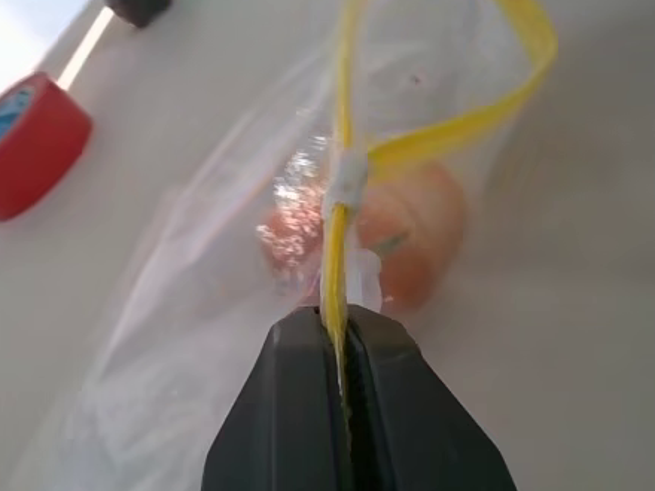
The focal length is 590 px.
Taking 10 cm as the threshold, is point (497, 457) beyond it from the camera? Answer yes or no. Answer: no
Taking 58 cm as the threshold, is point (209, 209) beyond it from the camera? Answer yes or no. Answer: no
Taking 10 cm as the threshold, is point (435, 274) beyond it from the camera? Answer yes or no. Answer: yes
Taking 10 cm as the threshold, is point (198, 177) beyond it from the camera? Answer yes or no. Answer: yes
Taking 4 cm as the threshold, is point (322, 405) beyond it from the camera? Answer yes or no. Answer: yes
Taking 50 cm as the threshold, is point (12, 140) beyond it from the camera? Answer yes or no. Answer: no
